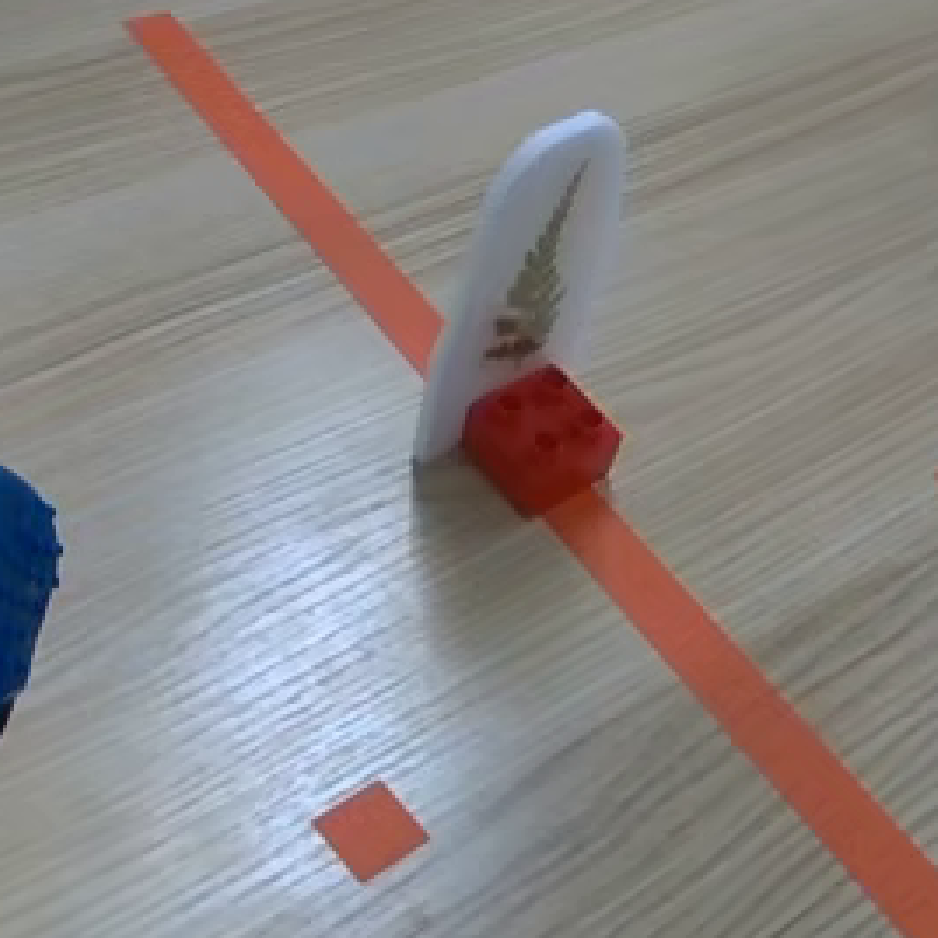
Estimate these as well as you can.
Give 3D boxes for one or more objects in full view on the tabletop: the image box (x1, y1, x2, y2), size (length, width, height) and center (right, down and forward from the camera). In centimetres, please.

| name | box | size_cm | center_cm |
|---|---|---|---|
| red toy brick | [462, 368, 623, 514] | [3.4, 3.1, 2.3] | [2.0, -0.7, 38.6] |

